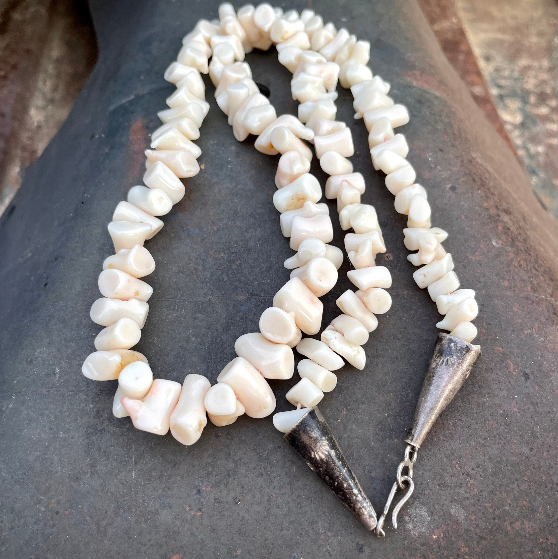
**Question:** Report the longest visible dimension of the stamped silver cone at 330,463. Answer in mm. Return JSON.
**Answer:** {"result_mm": 37}

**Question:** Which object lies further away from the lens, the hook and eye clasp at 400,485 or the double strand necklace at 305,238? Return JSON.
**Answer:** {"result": "double strand necklace"}

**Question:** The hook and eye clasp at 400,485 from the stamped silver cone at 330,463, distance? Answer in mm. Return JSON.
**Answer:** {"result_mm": 21}

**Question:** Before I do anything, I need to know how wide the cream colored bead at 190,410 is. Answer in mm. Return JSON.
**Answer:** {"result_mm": 9}

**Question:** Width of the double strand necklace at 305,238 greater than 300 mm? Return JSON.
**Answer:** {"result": false}

